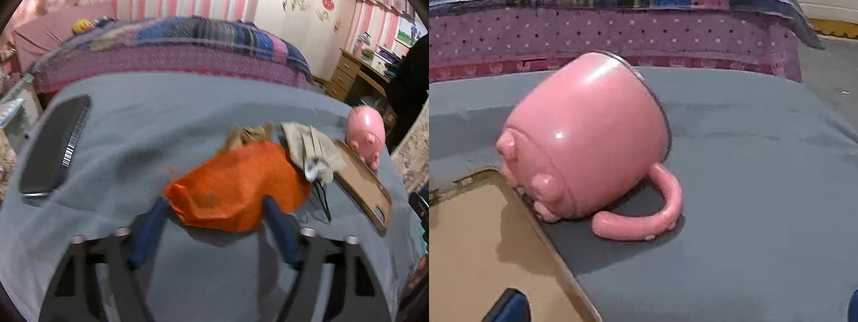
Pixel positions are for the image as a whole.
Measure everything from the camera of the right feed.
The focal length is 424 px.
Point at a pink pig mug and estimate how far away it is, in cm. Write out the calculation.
Pixel: (590, 145)
Endpoints: (545, 80), (647, 240)
Size in the image = sqrt((647 - 545)**2 + (240 - 80)**2) = 190 px
True size ~ 9.6 cm
Distance from the camera = focal length * true size / size in the image = 424 * 9.6 / 190 = 21.4 cm
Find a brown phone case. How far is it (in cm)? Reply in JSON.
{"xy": [493, 262], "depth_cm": 18.8}
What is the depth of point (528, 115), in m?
0.194
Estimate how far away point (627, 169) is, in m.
0.211
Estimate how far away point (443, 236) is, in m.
0.199
